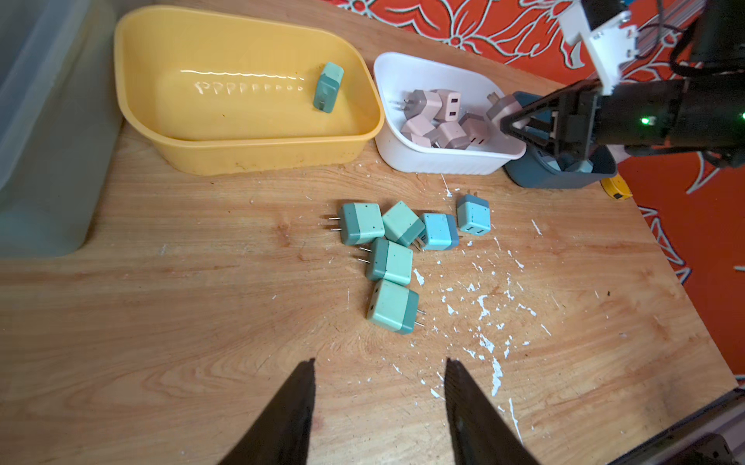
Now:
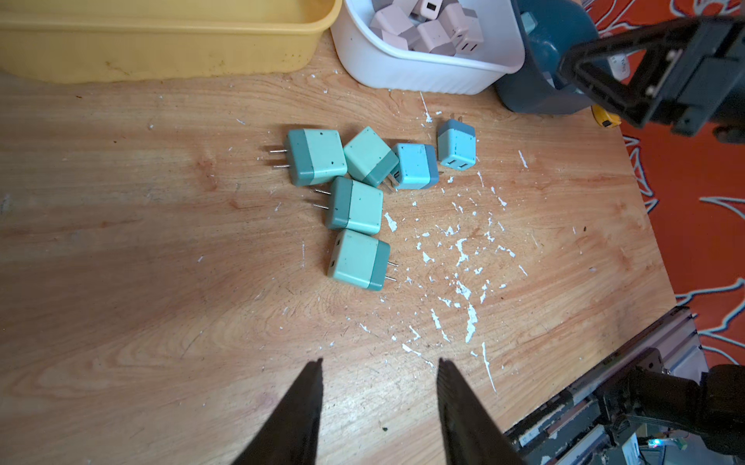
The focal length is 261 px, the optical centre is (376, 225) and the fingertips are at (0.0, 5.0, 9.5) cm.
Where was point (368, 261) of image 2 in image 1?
[401, 307]
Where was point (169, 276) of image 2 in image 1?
[252, 309]
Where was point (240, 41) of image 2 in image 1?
[316, 147]
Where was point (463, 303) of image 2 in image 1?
[487, 356]
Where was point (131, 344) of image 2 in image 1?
[221, 359]
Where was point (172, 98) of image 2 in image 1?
[266, 182]
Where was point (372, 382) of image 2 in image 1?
[403, 422]
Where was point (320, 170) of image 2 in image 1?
[364, 232]
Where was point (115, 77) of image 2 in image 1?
[236, 170]
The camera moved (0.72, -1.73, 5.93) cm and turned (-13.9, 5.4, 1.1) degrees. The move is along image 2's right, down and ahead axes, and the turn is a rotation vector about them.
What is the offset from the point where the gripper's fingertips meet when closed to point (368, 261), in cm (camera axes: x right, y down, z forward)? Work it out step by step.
Match in image 1: (401, 307)
Lens distortion: small, but non-square pixels can throw off triangulation
Estimated depth ≈ 22.2 cm
Right of the camera ≈ -0.6 cm
Down from the camera ≈ 2.9 cm
Offset = (right, down, depth) - fingertips = (-0.6, 2.9, 22.2) - (0.0, 5.0, 9.5) = (-0.6, -2.1, 12.7) cm
Between the fingers? no
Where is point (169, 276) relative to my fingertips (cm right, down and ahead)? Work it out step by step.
Match in image 1: (252, 309)
Lens distortion: small
With the camera's turn undone = (252, 309) rotated by (13.9, -5.4, -1.1) degrees = (228, 248)
Shift in x = 228 - 169 = 59 px
Pixels from centre = 228 - 376 = -148 px
Depth = (focal length * move right - pixels from centre * move ahead) / shift = (261 * 0.72 - (-148) * 5.93) / 59 = (187.92 - (-877.64)) / 59 = 1065.56 / 59 = 18.1 cm
Right of the camera = (x - centre x) * depth / focal length = (169 - 376) * 18.1 / 261 = -14.4 cm
Down from the camera = (y - centre y) * depth / focal length = (276 - 225) * 18.1 / 261 = 3.5 cm
Offset = (right, down, depth) - fingertips = (-14.4, 3.5, 18.1) - (0.0, 5.0, 9.5) = (-14.4, -1.5, 8.6) cm
Between the fingers? no
